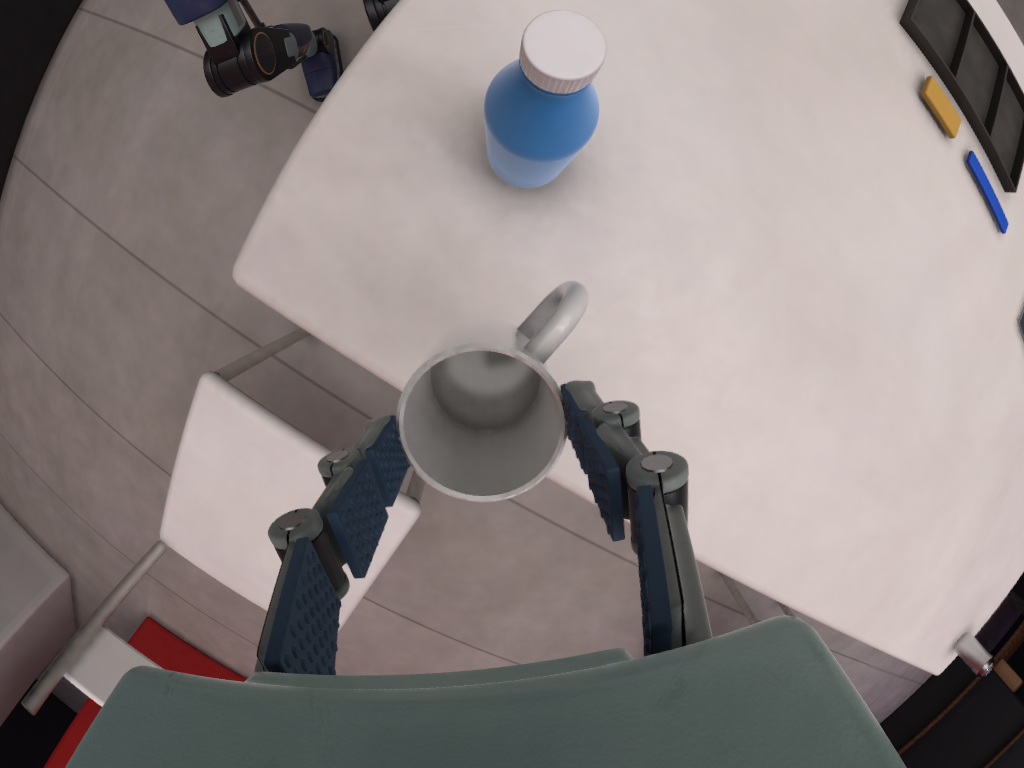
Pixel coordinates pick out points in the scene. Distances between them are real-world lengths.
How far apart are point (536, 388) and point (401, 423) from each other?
9.3 centimetres

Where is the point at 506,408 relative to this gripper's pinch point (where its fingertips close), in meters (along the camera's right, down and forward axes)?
(0.008, -0.010, 0.087)

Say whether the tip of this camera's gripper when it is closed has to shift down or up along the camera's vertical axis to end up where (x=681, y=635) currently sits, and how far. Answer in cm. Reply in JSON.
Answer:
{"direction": "down", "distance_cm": 1.9}

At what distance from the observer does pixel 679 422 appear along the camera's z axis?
1.273 ft

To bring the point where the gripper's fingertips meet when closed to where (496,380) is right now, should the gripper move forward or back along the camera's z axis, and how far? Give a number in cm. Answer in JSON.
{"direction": "forward", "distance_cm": 8.1}

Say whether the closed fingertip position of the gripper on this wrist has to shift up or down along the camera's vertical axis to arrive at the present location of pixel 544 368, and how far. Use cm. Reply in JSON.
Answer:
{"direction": "up", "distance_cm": 3.0}

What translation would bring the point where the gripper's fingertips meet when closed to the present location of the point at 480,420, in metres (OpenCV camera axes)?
(-0.006, -0.003, 0.088)

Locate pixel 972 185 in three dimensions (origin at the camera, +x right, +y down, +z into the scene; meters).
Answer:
(0.566, -0.244, 0.317)

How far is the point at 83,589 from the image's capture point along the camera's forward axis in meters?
1.384

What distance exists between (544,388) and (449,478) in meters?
0.069

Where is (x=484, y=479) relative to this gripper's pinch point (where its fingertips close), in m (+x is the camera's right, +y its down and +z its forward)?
(-0.001, 0.020, 0.038)

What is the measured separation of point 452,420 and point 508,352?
9.2 cm

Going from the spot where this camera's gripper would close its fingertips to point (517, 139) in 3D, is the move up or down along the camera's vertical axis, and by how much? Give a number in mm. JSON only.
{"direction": "up", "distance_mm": 140}

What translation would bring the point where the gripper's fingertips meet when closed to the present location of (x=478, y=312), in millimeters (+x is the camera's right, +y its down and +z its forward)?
(-15, -79, 185)

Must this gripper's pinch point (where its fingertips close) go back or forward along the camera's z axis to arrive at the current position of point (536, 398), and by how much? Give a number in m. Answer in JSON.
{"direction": "forward", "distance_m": 0.083}

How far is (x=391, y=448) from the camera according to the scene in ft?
0.563

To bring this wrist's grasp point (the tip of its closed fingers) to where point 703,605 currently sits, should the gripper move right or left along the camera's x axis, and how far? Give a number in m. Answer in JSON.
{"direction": "right", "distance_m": 0.046}

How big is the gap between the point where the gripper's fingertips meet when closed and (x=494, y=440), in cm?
7.6

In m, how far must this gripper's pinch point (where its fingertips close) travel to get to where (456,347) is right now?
0.039

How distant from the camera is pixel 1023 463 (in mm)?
453
